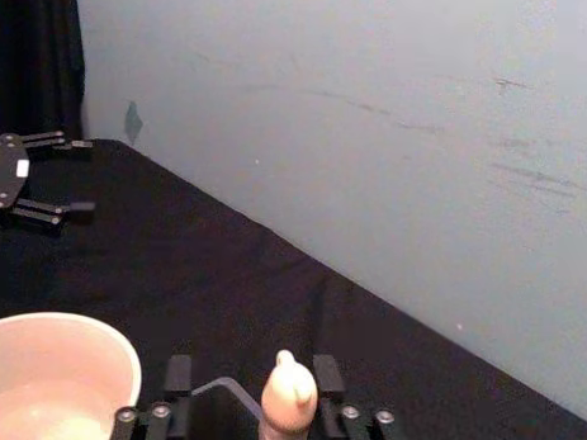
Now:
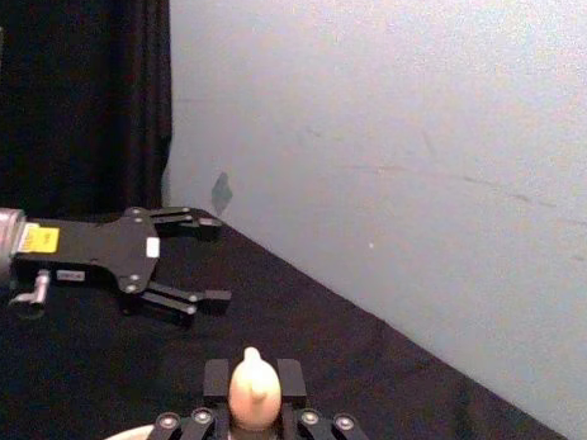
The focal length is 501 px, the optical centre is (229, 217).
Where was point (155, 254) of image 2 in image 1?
[24, 174]
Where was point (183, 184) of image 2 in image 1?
[99, 115]
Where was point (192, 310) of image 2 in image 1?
[56, 220]
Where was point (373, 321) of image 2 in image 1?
[260, 230]
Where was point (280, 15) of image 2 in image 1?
out of view
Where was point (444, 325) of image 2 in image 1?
[315, 227]
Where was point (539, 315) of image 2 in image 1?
[382, 210]
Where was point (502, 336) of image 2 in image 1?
[357, 232]
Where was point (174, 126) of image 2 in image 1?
[86, 58]
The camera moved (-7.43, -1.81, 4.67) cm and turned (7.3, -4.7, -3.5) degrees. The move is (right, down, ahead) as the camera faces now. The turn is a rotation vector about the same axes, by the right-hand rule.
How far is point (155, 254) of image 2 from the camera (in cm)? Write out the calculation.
In image 1: (24, 174)
Lens distortion: small
Corrected for the turn = (24, 174) rotated by (-7.3, 4.7, 3.5) degrees = (72, 227)
Disparity in x = 72 - 155 = -83 px
Pixels from centre = 72 - 229 = -157 px
Depth = (focal length * move right - pixels from centre * move ahead) / disparity = (501 * (-7.43) - (-157) * 4.67) / (-83) = (-3722.43 - (-733.19)) / (-83) = -2989.24 / (-83) = 36.0 cm
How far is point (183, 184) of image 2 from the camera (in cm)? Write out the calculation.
In image 1: (99, 115)
Lens distortion: small
Corrected for the turn = (99, 115) rotated by (-7.3, 4.7, 3.5) degrees = (148, 175)
Disparity in x = 148 - 183 = -35 px
Pixels from centre = 148 - 229 = -81 px
Depth = (focal length * move right - pixels from centre * move ahead) / disparity = (501 * (-7.43) - (-81) * 4.67) / (-35) = (-3722.43 - (-378.27)) / (-35) = -3344.16 / (-35) = 95.5 cm
